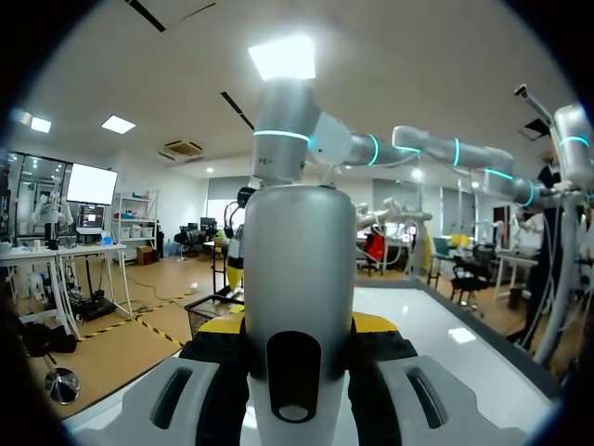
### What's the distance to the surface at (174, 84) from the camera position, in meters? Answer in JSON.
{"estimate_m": 1.49}

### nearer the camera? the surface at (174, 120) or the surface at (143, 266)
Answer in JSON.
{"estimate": "surface at (174, 120)"}

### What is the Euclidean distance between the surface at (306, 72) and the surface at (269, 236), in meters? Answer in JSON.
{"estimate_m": 2.23}

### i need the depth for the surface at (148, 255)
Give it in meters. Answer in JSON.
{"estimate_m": 3.37}

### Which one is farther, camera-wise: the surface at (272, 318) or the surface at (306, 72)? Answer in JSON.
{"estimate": "surface at (306, 72)"}

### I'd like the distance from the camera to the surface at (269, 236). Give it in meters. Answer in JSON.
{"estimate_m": 0.07}

